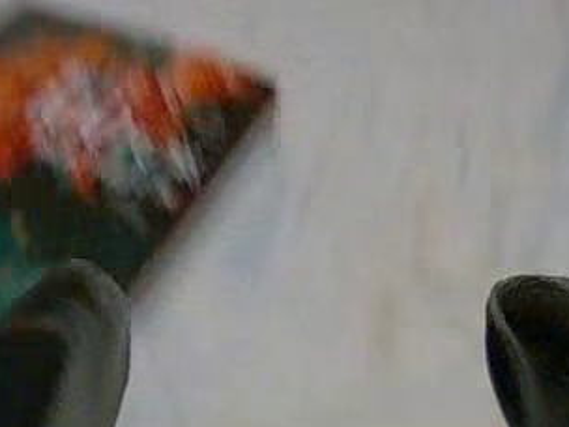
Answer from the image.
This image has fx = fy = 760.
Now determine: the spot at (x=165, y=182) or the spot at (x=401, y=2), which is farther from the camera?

spot at (x=401, y=2)

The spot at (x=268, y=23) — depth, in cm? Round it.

42

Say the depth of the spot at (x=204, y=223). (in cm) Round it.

30

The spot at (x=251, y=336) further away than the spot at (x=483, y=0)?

No

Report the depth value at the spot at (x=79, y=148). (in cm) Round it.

30

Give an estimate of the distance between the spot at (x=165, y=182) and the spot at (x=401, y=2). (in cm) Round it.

25

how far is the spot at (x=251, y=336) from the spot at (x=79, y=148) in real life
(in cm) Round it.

11

